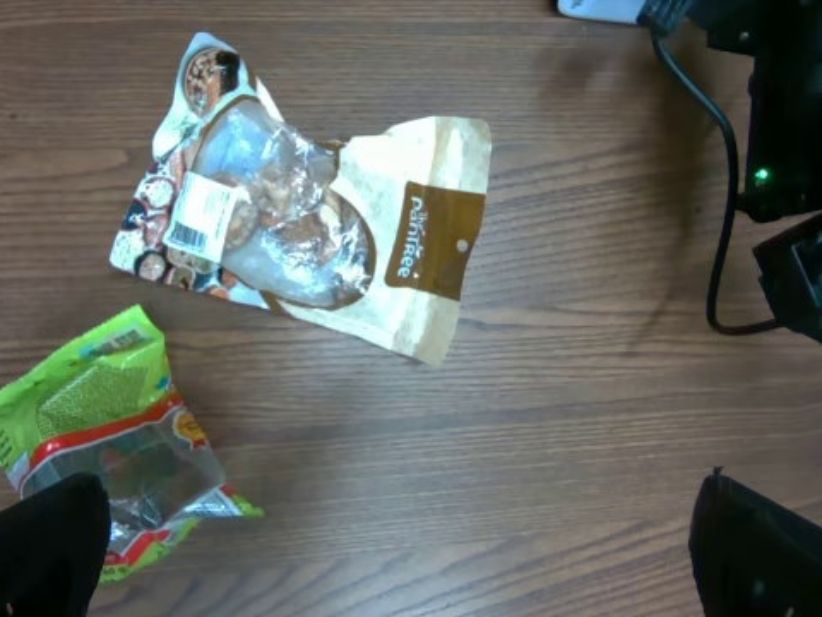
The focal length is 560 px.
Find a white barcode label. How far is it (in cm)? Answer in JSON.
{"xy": [197, 220], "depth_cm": 34.2}
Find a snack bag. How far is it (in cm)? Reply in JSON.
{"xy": [319, 232], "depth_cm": 35.6}
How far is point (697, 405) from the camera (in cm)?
42.0
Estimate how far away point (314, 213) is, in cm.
35.5
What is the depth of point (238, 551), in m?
0.37
